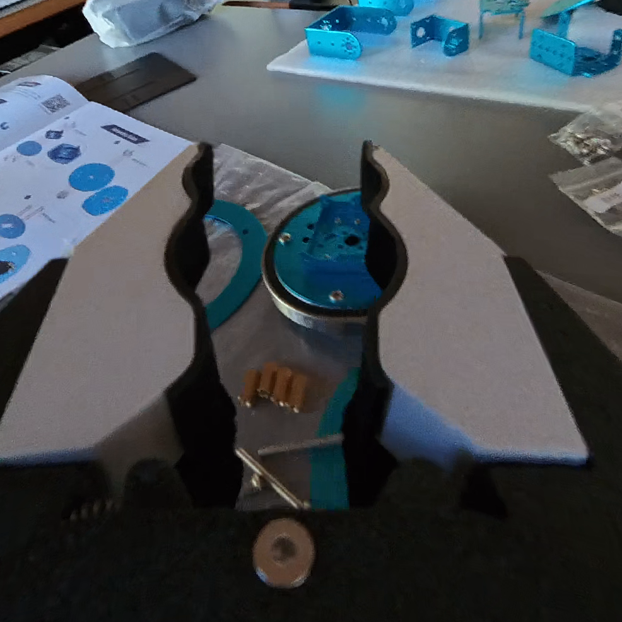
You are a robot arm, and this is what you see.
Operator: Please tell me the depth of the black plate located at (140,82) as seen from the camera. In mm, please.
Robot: about 496 millimeters
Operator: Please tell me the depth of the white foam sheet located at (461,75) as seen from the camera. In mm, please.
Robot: about 364 millimeters
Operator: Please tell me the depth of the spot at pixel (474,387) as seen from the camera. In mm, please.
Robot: about 75 millimeters
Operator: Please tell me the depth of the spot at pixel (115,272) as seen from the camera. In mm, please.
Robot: about 89 millimeters
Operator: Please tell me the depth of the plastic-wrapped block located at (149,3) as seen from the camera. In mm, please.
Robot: about 561 millimeters
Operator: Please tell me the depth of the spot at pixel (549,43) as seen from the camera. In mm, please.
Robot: about 331 millimeters
